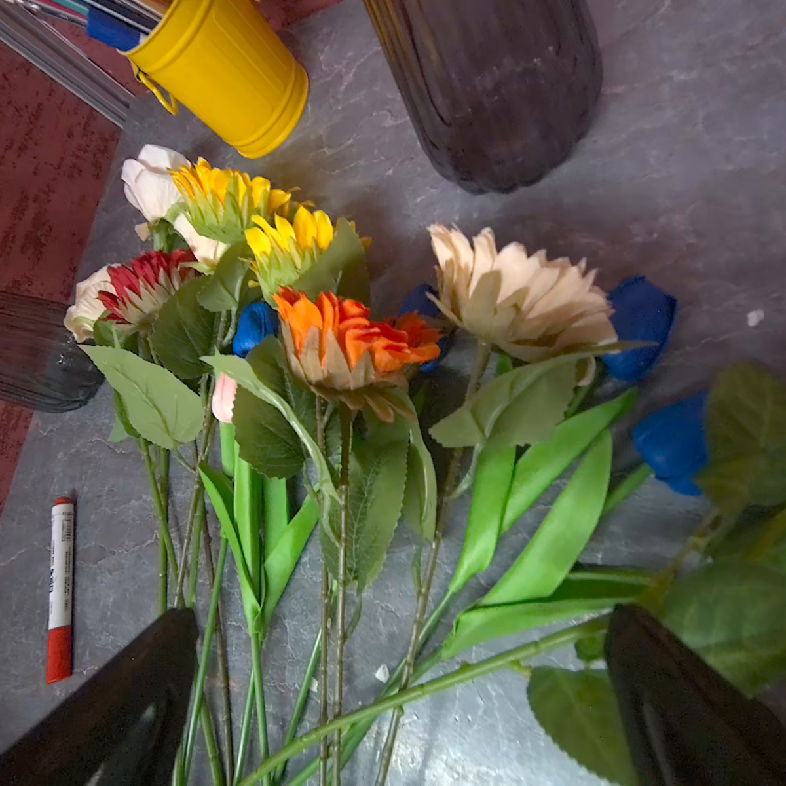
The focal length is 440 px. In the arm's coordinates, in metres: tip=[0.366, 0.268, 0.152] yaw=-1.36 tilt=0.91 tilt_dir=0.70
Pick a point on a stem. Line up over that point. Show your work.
Stem: pixel (405, 697)
Going straight down, the gripper lands at: (538, 587)
Error right in the image ~ -0.057 m
Error up in the image ~ -0.044 m
Image right, in the arm's axes = (cos(yaw), sin(yaw)) = (cos(-1.36), sin(-1.36)) = (0.209, -0.978)
Image up, in the arm's axes = (-sin(yaw), cos(yaw)) = (0.978, 0.209)
Move = error right * image right + error up * image up = -0.057 * (0.209, -0.978) + (-0.044) * (0.978, 0.209) = (-0.055, 0.047) m
Goal = tip + move = (0.366, 0.268) + (-0.055, 0.047) = (0.311, 0.315) m
Distance to move = sqrt((-0.055)**2 + 0.047**2) = 0.072 m
Already lined up (within 0.02 m)? 0.072 >= 0.02, so no
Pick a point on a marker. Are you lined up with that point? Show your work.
Marker: pixel (65, 509)
Going straight down, the gripper lands at: (538, 587)
Error right in the image ~ -0.429 m
Error up in the image ~ 0.039 m
Image right, in the arm's axes = (cos(yaw), sin(yaw)) = (cos(-1.36), sin(-1.36)) = (0.209, -0.978)
Image up, in the arm's axes = (-sin(yaw), cos(yaw)) = (0.978, 0.209)
Move = error right * image right + error up * image up = -0.429 * (0.209, -0.978) + 0.039 * (0.978, 0.209) = (-0.052, 0.428) m
Goal = tip + move = (0.366, 0.268) + (-0.052, 0.428) = (0.314, 0.696) m
Distance to move = sqrt((-0.052)**2 + 0.428**2) = 0.431 m
Lined up (within 0.02 m)? 0.431 >= 0.02, so no
